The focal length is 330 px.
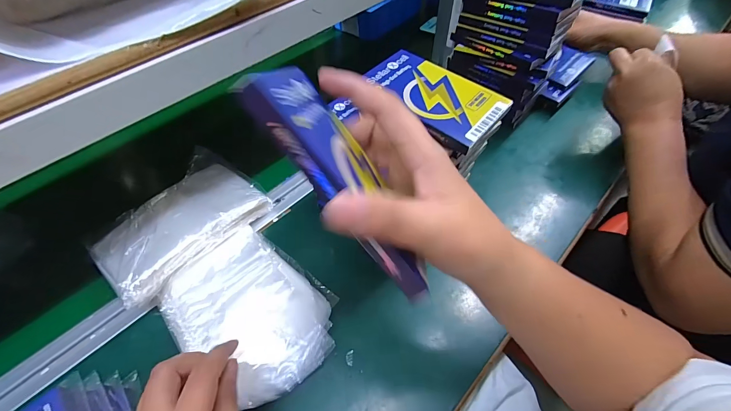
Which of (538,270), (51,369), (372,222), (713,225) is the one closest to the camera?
(372,222)

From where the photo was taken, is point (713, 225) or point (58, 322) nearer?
point (713, 225)

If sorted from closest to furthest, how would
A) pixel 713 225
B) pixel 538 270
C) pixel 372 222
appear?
pixel 372 222
pixel 538 270
pixel 713 225

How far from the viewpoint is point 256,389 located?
0.299 metres

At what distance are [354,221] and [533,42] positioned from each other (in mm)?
424

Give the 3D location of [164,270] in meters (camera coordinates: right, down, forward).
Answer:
(-0.214, 0.069, 0.351)

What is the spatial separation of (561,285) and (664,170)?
29.3cm

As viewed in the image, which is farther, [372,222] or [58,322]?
[58,322]

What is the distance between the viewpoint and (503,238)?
182 mm

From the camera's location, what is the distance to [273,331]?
0.334 meters

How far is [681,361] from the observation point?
22.0 cm

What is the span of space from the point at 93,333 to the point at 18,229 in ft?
0.539

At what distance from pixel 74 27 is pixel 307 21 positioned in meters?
0.204

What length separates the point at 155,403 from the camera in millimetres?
213

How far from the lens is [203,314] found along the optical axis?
33.4 cm

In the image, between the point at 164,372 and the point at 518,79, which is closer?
the point at 164,372

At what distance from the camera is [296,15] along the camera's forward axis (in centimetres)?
34.2

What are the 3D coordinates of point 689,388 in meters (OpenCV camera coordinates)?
(0.191, 0.108, 0.195)

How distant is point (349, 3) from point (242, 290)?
13.65 inches

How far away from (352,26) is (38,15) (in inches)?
21.54

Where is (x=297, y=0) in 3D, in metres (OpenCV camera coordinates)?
(-0.069, -0.208, 0.335)

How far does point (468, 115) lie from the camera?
0.985 feet

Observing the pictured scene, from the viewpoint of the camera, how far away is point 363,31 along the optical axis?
70.8 centimetres
